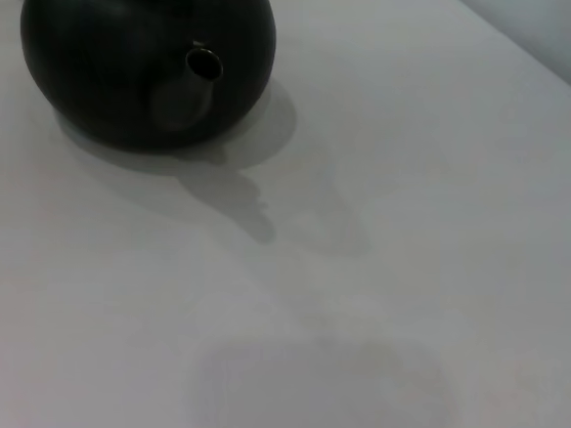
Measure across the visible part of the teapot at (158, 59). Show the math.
True size ≈ 12.3 cm
Edges: (26, 59), (273, 59)
Apparent size = 273 - 26 = 247 px
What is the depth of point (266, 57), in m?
0.317
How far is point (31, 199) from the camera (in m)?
0.298
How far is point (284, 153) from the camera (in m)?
0.345
